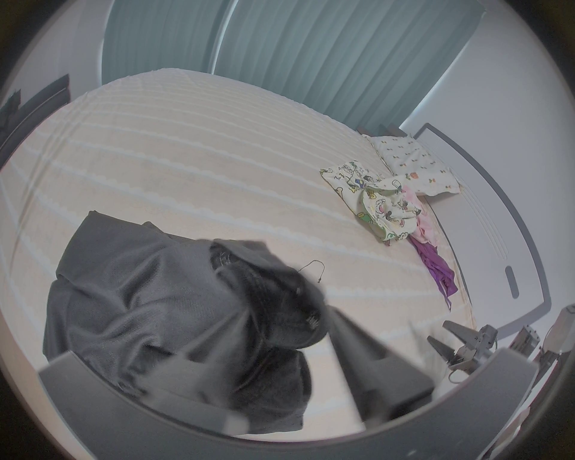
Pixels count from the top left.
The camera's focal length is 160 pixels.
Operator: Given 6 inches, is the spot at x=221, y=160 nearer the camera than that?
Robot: No
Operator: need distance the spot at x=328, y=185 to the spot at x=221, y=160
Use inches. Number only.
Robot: 9.7
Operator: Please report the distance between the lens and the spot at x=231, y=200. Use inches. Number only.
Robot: 8.9
